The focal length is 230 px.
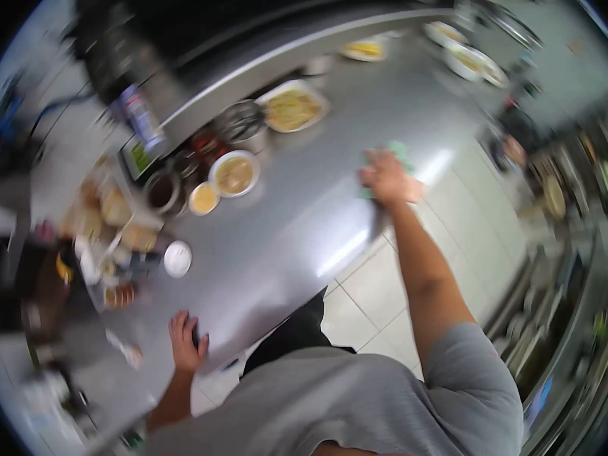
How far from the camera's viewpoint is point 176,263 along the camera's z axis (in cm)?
49.2

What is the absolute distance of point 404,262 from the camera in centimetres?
38.6

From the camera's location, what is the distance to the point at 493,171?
4.560 feet

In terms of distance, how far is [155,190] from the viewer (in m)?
0.462

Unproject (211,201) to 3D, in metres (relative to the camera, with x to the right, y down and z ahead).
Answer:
(-0.211, -0.062, 0.503)

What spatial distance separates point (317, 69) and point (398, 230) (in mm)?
541

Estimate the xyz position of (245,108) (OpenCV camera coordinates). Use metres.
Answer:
(-0.144, -0.290, 0.502)

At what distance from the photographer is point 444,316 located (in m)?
0.239

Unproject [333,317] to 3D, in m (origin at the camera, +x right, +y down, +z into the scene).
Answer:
(0.172, 0.523, 1.288)

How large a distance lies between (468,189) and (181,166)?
5.976 ft

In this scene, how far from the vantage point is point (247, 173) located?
0.498 m

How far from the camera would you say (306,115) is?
0.530 metres

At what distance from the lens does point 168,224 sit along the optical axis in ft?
1.693

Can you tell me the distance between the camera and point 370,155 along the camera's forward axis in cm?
53.9
